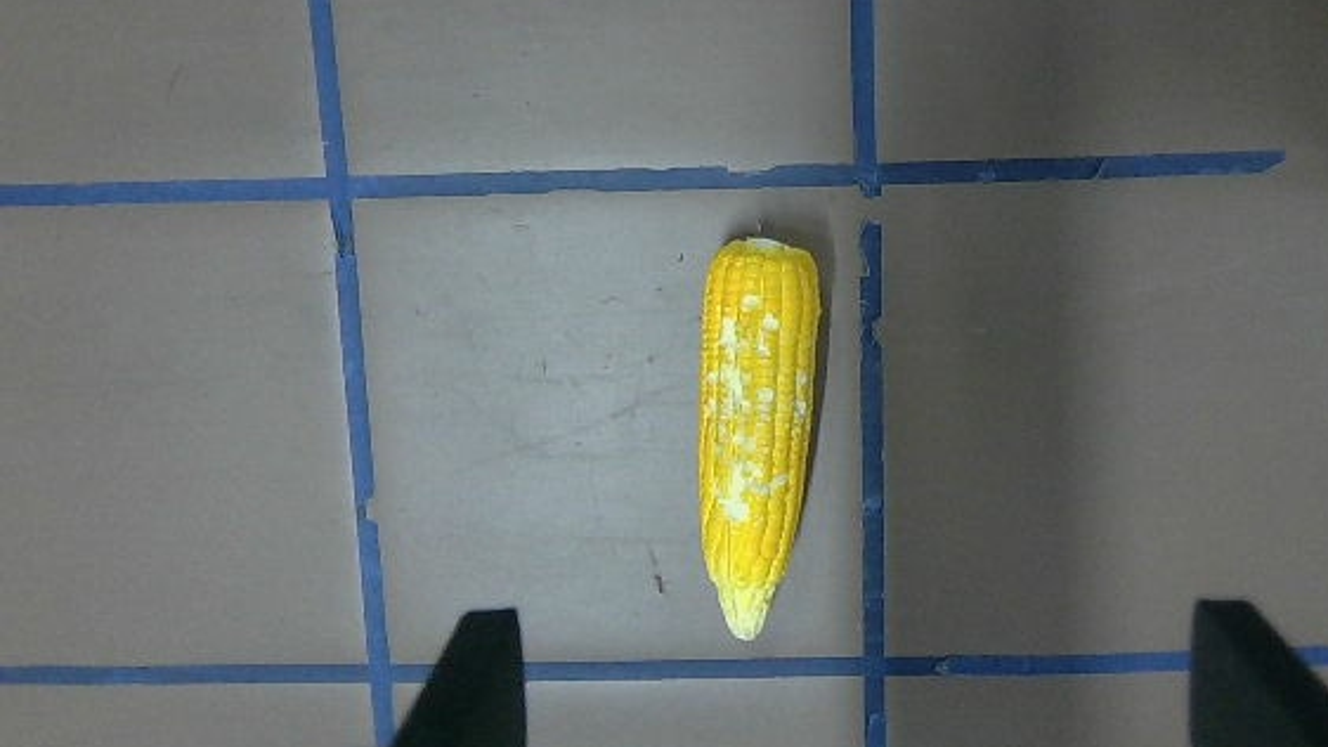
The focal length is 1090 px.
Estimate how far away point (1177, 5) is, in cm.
46.8
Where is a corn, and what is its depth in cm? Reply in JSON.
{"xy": [764, 282], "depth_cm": 45.0}
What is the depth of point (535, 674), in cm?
52.3
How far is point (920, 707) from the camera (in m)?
0.522
